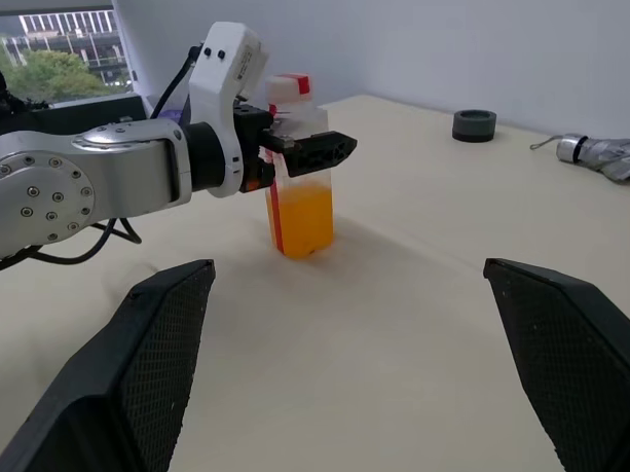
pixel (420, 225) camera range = 0.430 m.
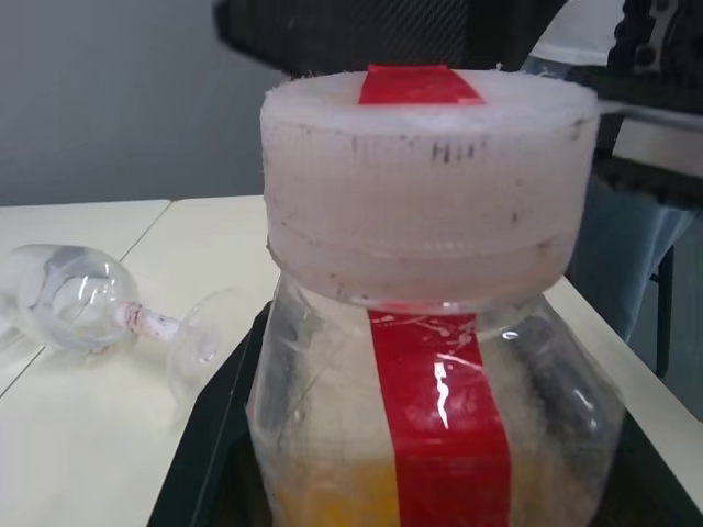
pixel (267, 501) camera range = 0.062 m.
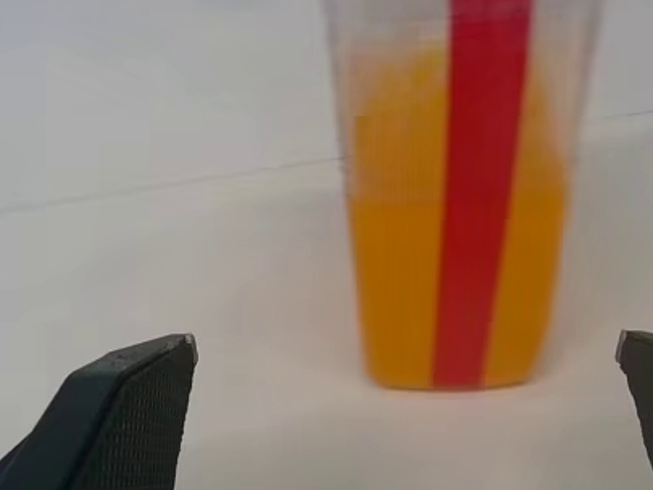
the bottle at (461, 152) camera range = 0.114 m.
